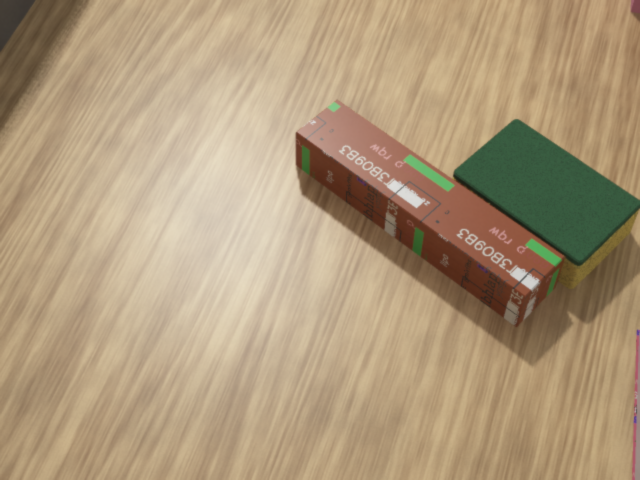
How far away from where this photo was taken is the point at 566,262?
0.749 meters

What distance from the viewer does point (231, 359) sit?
734 mm

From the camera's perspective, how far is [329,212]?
804 millimetres

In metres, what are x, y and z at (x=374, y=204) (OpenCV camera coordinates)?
(0.037, -0.024, 0.782)

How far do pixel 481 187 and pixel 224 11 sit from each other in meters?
0.278

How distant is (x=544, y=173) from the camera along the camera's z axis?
78.2 cm

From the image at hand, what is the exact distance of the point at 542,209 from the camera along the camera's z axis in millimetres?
764

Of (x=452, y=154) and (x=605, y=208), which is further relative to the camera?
(x=452, y=154)

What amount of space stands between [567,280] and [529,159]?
8.9 cm

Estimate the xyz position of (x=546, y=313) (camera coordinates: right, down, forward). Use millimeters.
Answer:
(149, 48, 757)

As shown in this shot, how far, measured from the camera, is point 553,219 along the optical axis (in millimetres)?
759

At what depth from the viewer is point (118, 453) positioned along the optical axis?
0.695 meters

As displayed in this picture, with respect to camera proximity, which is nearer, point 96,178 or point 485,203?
point 485,203

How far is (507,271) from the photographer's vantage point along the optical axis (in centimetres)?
73.1

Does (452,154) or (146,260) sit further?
(452,154)

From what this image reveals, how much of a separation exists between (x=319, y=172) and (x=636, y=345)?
0.244m

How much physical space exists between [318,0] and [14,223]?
30.9cm

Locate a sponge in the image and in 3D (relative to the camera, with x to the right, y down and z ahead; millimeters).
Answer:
[551,197], at (155, -28, 770)
